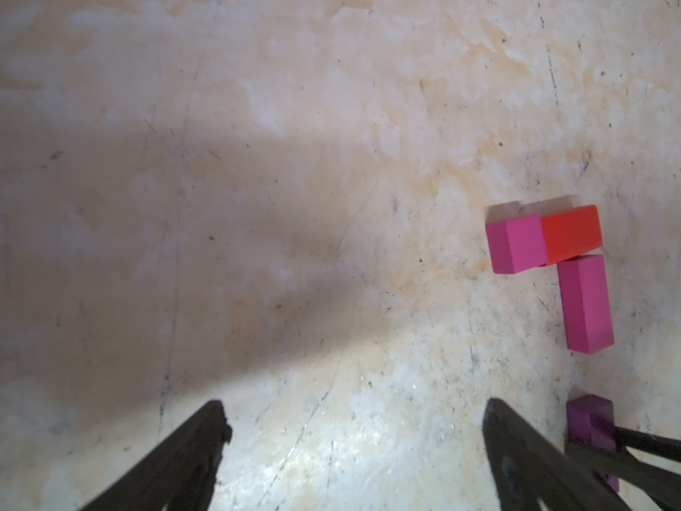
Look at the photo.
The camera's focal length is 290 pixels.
* **required lateral move for the magenta rectangle:** right
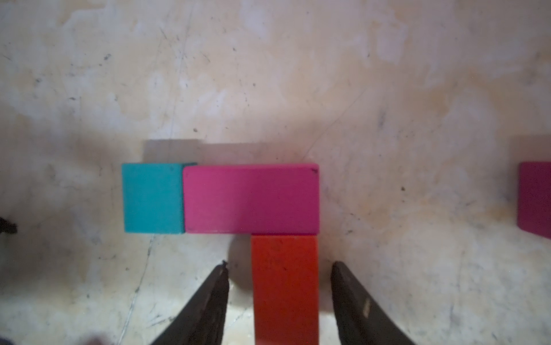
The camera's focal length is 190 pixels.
* **required lateral move for the magenta block @ <251, 199>:** left
